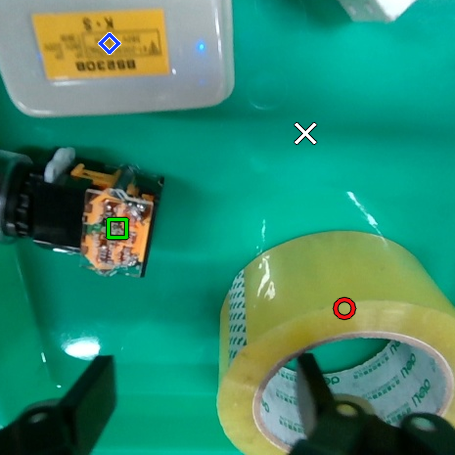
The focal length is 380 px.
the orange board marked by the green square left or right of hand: left
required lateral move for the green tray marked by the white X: right
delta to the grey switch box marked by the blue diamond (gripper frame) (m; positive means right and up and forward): -0.018, 0.110, -0.068
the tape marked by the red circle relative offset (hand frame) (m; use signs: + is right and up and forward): 0.051, 0.035, -0.029
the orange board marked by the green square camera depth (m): 0.137
